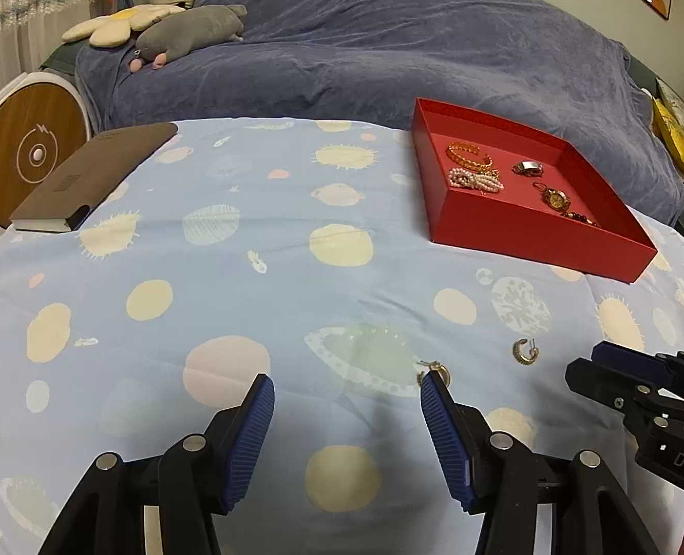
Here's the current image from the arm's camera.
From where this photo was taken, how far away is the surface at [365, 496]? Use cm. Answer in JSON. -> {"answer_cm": 11.6}
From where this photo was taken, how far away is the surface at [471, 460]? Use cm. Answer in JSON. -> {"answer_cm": 6.7}
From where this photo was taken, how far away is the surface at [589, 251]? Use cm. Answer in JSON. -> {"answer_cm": 21.2}
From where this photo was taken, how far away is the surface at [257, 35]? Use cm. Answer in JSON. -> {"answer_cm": 93.8}
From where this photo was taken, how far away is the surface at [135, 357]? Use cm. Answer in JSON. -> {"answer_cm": 15.1}
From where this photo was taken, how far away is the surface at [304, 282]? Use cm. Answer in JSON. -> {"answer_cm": 19.6}
